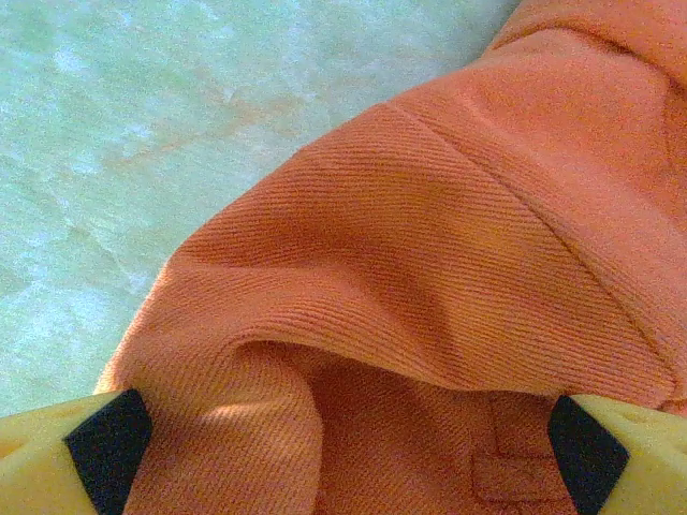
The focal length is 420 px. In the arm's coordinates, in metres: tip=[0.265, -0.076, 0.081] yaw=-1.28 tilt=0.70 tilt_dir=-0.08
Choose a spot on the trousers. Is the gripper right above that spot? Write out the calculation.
Trousers: at (429, 236)
Where the gripper would land: (298, 358)
Offset right in the picture ≈ 0.018 m
Offset up in the picture ≈ 0.035 m
Picture right, in the arm's axes = (cos(yaw), sin(yaw)) = (cos(-1.28), sin(-1.28)) = (0.287, -0.958)
Picture up, in the arm's axes = (-sin(yaw), cos(yaw)) = (0.958, 0.287)
Move = offset right × picture right + offset up × picture up = 0.018 × (0.287, -0.958) + 0.035 × (0.958, 0.287) = (0.039, -0.007) m
Target = tip + move = (0.265, -0.076) + (0.039, -0.007) = (0.304, -0.083) m
Distance to move = √(0.039² + (-0.007)²) = 0.040 m
Lined up (within 0.02 m)? 0.040 ≥ 0.02, so no
